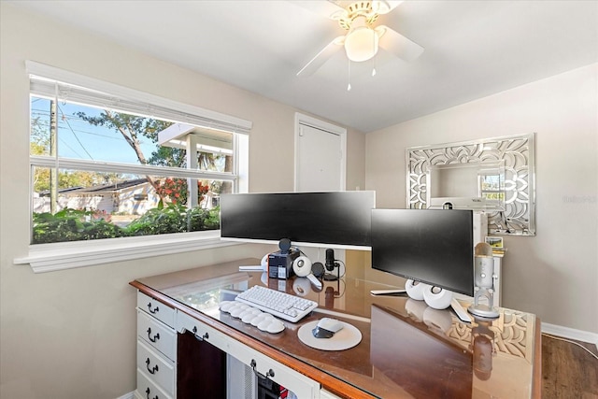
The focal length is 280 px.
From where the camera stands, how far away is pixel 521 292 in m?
2.83

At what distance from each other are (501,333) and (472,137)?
8.73ft

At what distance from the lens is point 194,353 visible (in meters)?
1.40

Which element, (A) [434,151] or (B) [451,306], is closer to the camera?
(B) [451,306]

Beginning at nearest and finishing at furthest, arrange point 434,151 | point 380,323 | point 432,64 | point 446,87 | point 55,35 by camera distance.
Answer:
point 380,323
point 55,35
point 432,64
point 446,87
point 434,151

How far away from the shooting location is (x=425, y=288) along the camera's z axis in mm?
1303

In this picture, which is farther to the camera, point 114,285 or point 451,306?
point 114,285

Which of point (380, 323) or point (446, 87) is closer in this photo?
point (380, 323)

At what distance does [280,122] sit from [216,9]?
4.02ft

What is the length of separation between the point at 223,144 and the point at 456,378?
2092 millimetres

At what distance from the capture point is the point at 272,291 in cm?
138

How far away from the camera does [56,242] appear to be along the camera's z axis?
1494mm

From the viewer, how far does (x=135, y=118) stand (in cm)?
179

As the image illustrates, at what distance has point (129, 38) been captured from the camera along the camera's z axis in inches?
62.0

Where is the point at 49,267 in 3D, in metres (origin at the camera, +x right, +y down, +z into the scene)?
(-1.25, 0.34, 1.38)

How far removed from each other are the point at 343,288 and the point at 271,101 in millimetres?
1762

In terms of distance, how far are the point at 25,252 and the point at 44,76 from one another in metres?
0.88

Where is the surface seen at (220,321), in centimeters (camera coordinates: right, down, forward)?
(-31, 49, 110)

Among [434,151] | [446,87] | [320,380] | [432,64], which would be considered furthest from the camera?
[434,151]

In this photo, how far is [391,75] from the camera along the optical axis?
2287mm

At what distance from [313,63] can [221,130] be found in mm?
891

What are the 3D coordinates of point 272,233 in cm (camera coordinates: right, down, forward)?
(-18, 22, 185)

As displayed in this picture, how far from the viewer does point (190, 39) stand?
1.63 metres
